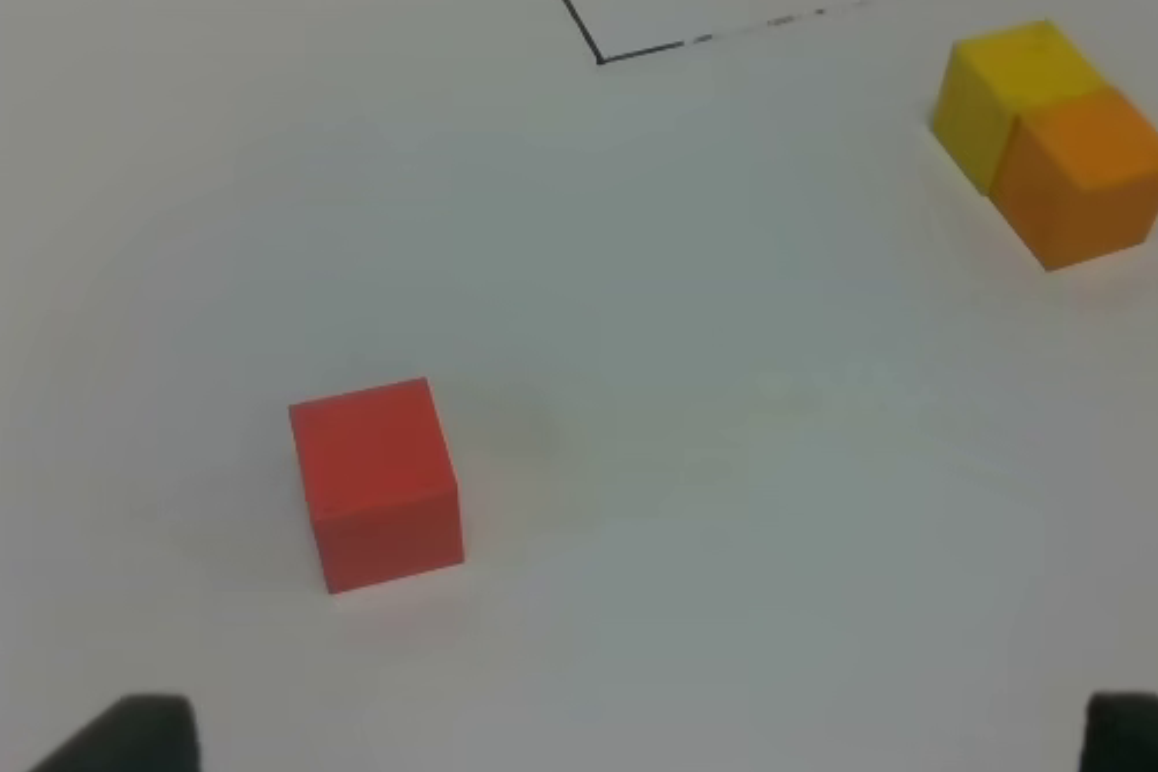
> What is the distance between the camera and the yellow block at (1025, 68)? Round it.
about 19in
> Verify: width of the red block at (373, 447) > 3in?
no
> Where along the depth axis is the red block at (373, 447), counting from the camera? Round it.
about 15in
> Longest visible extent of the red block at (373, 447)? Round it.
about 2in
